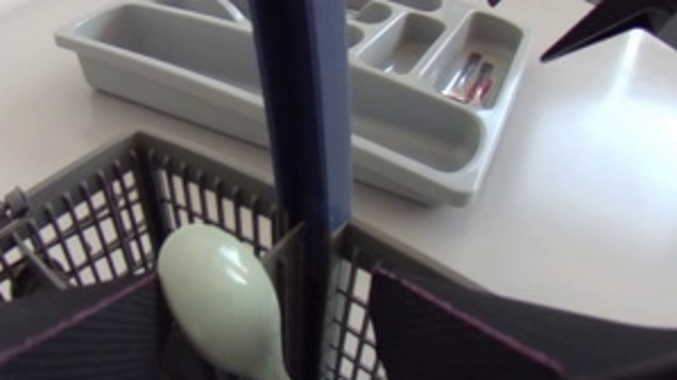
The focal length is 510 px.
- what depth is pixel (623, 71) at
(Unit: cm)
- Maybe 48.9 cm.
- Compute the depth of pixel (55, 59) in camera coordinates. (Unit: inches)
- Somewhere near 18.4 in.
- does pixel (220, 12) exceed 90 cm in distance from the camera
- no
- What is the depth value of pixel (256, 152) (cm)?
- The depth is 35.1 cm.
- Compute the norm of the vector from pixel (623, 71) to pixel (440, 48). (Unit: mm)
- Straight line: 248 mm.
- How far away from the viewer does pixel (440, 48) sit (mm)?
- The depth is 400 mm.
